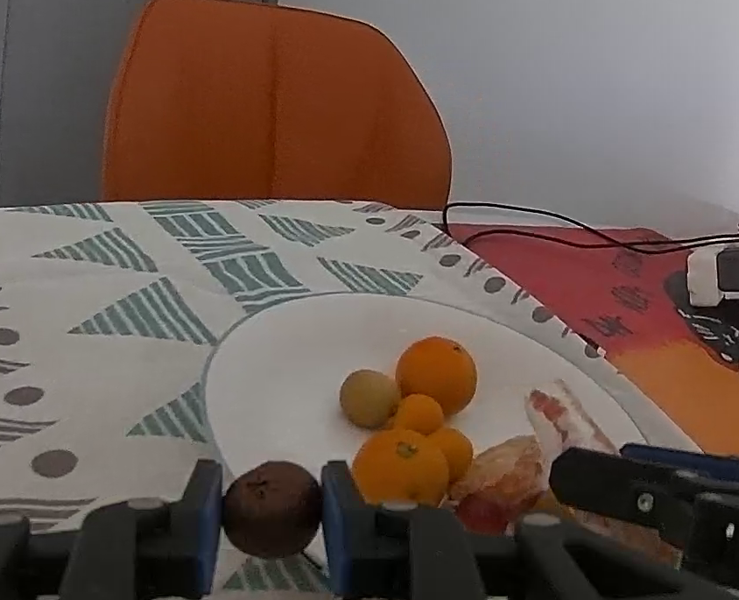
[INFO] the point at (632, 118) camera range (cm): 91
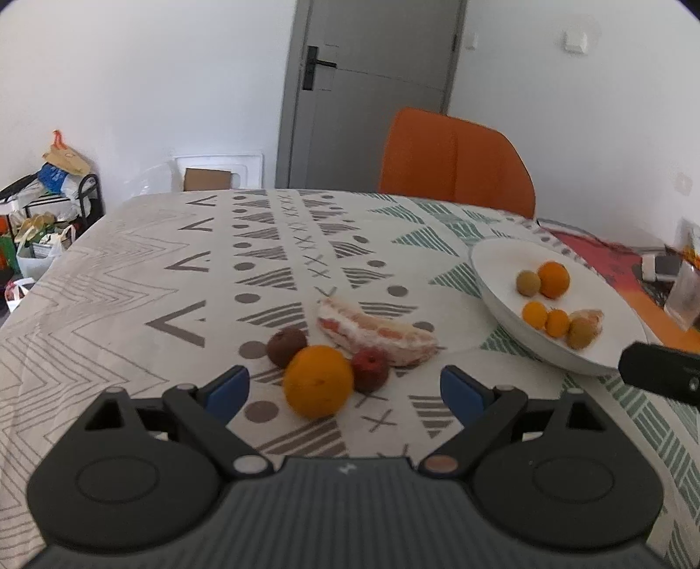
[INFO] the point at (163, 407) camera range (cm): 8
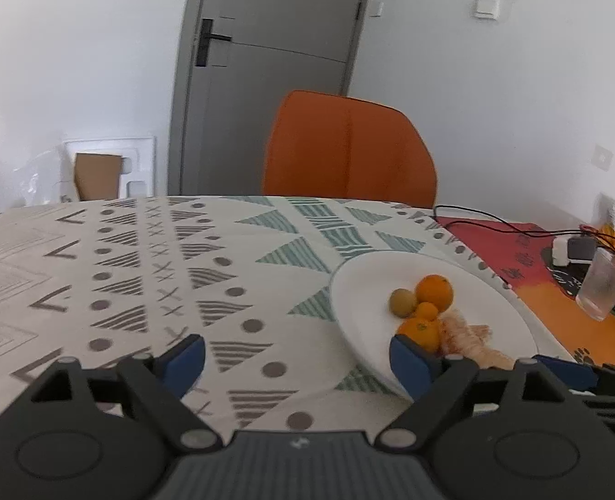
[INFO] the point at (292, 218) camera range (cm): 46
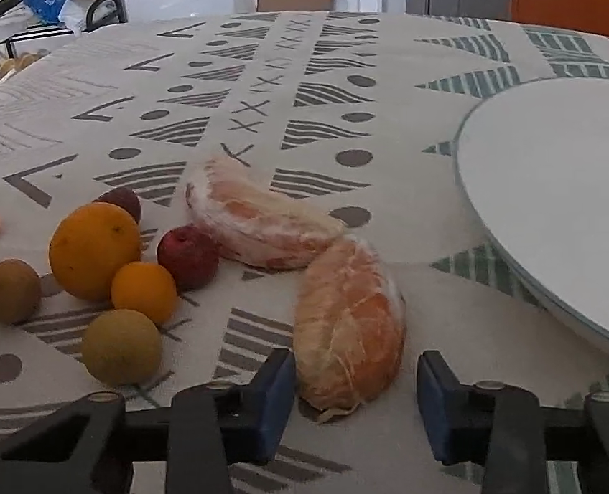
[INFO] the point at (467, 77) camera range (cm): 34
